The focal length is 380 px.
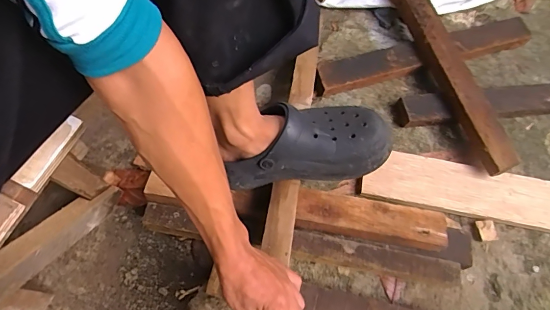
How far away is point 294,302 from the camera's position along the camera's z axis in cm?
44.9

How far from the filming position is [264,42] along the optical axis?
0.39 meters

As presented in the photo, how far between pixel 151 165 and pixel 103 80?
0.311ft

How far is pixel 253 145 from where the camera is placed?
0.51 meters

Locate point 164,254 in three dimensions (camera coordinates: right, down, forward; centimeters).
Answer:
(-20.1, 18.1, 68.8)

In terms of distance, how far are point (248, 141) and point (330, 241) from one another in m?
0.24

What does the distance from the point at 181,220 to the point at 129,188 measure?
14.5 cm

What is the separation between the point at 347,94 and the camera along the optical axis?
2.674 ft

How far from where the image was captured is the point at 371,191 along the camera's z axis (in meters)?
0.70

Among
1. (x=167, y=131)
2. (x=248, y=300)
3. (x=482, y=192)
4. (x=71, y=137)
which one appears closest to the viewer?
(x=167, y=131)

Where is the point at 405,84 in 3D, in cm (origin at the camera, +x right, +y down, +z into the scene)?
(28.7, -15.5, 83.1)

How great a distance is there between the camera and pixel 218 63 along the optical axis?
1.270 feet

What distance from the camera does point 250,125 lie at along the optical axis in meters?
0.49

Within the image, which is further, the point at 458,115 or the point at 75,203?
the point at 458,115

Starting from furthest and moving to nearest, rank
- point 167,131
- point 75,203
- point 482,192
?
point 482,192 > point 75,203 > point 167,131

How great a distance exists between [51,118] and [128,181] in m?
0.36

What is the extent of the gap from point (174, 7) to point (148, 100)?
0.09m

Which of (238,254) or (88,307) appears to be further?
(88,307)

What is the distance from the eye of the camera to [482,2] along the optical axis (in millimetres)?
936

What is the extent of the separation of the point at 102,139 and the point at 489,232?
754 mm

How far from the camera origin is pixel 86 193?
60.9 centimetres

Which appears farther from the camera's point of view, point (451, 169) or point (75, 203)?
point (451, 169)

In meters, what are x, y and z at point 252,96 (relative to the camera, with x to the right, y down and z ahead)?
(-0.028, -0.073, 0.469)
